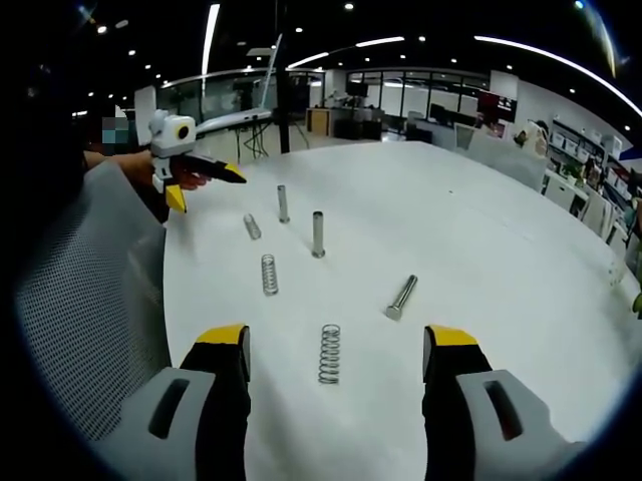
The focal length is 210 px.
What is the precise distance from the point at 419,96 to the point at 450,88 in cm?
83.7

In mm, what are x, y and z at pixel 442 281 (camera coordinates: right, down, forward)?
(137, 53, 229)

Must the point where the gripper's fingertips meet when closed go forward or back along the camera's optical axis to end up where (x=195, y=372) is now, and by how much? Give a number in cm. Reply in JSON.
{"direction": "back", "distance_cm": 7.7}

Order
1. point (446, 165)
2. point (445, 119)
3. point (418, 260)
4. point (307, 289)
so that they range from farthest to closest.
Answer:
point (445, 119) → point (446, 165) → point (418, 260) → point (307, 289)

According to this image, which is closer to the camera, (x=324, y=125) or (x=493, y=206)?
(x=493, y=206)

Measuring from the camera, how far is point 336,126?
190.34 inches

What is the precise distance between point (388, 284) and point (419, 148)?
0.890 m

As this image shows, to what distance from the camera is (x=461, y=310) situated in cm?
19.2

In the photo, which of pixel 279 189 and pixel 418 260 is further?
pixel 279 189

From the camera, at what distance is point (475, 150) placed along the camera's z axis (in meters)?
0.882

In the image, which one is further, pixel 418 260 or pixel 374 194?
pixel 374 194

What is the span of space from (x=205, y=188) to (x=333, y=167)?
1.137 ft

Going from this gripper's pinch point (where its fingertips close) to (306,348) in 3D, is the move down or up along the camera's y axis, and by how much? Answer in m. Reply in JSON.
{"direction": "down", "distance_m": 0.034}

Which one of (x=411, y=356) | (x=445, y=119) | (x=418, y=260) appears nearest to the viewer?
(x=411, y=356)

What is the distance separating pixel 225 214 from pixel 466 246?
1.364ft

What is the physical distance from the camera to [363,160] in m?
0.636

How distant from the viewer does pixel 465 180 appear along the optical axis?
1.828 feet

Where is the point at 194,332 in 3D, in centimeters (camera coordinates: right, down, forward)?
(-13.6, 9.5, 16.6)

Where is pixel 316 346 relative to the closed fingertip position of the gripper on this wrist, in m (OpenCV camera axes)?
(-0.016, 0.033, 0.042)

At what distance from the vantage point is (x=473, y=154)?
0.893m

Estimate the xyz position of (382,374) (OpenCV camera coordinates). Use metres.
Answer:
(0.043, 0.112, 0.144)

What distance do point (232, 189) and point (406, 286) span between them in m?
0.416

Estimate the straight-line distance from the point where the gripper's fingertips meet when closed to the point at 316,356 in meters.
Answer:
0.054

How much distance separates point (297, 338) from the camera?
0.570 feet

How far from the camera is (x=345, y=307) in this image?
204 mm

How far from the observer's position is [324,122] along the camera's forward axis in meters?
4.854

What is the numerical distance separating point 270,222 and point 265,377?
23.7 cm
